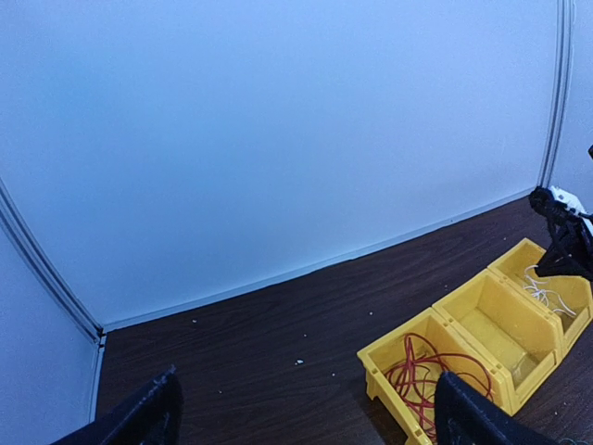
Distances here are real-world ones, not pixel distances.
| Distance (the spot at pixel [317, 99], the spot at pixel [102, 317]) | 59.5 cm |
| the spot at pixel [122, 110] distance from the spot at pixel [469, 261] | 63.7 cm |
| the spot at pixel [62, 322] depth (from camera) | 45.7 cm |
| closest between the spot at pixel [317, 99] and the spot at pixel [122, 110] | the spot at pixel [122, 110] |
